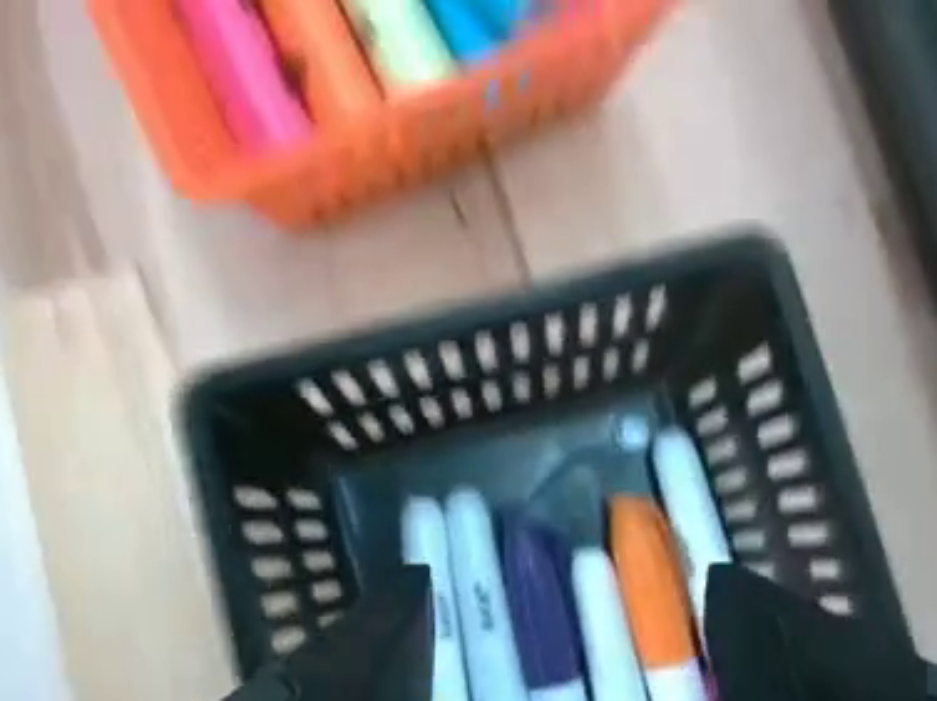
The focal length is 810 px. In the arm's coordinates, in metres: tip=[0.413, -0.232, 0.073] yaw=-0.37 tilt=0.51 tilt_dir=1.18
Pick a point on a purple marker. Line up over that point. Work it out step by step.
Purple marker: at (535, 558)
Where the gripper would land: (535, 581)
Gap right in the picture ≈ 0.000 m
Gap up in the picture ≈ 0.005 m
Picture right, in the arm's axes = (cos(yaw), sin(yaw)) = (cos(-0.37), sin(-0.37)) = (0.932, -0.362)
Picture up, in the arm's axes = (-sin(yaw), cos(yaw)) = (0.362, 0.932)
Move = gap right × picture right + gap up × picture up = 0.000 × (0.932, -0.362) + 0.005 × (0.362, 0.932) = (0.002, 0.005) m
Goal = tip + move = (0.413, -0.232) + (0.002, 0.005) = (0.415, -0.227) m
Length of the move = √(0.002² + 0.005²) = 0.005 m
Lined up already (within 0.02 m)? 0.005 < 0.02, so yes
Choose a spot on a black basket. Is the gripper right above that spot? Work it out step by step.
Black basket: at (421, 408)
Where the gripper would land: (535, 581)
Gap right in the picture ≈ -0.026 m
Gap up in the picture ≈ 0.036 m
Picture right, in the arm's axes = (cos(yaw), sin(yaw)) = (cos(-0.37), sin(-0.37)) = (0.932, -0.362)
Picture up, in the arm's axes = (-sin(yaw), cos(yaw)) = (0.362, 0.932)
Move = gap right × picture right + gap up × picture up = -0.026 × (0.932, -0.362) + 0.036 × (0.362, 0.932) = (-0.011, 0.043) m
Goal = tip + move = (0.413, -0.232) + (-0.011, 0.043) = (0.402, -0.189) m
Length of the move = √((-0.011)² + 0.043²) = 0.044 m
Lined up (within 0.02 m)? 0.044 ≥ 0.02, so no
